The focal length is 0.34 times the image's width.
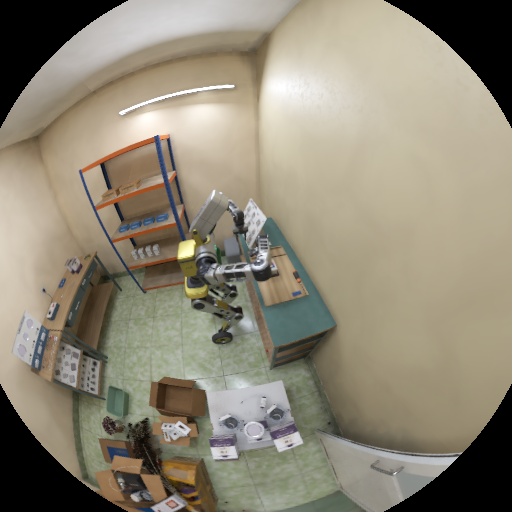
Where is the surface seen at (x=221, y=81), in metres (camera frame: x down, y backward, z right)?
(-1.751, -1.066, -0.346)

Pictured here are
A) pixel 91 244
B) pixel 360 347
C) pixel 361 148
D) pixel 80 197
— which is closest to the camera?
pixel 361 148

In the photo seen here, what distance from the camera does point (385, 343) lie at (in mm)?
506

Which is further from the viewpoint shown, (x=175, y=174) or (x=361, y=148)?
(x=175, y=174)

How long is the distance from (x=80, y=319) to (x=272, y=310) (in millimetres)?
2688

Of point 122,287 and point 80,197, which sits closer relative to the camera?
point 80,197

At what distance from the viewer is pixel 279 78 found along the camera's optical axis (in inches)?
30.02

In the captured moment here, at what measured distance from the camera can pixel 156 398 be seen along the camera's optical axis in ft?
3.168

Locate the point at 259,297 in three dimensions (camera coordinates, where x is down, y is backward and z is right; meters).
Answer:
(0.263, -1.071, 0.022)

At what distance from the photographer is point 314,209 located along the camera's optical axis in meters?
0.941

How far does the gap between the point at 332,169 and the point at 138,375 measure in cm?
238.8

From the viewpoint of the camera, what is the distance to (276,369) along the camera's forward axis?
1.369m

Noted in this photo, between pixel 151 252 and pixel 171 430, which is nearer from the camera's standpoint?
pixel 171 430

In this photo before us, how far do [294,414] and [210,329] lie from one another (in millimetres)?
1220

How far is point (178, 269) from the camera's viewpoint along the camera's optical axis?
2.251m

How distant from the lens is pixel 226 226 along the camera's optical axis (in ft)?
7.422

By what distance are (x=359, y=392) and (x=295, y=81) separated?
6.148 feet

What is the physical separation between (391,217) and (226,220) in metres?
1.981

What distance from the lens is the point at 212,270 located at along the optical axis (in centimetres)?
80.5

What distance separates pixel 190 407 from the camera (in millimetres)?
1058

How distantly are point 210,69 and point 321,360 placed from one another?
2.876 meters

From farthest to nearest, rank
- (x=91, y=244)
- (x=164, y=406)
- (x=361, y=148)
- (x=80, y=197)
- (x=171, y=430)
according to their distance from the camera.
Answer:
(x=91, y=244)
(x=80, y=197)
(x=164, y=406)
(x=171, y=430)
(x=361, y=148)

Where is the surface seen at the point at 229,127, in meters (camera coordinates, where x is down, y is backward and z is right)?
(-1.351, -1.447, -0.279)
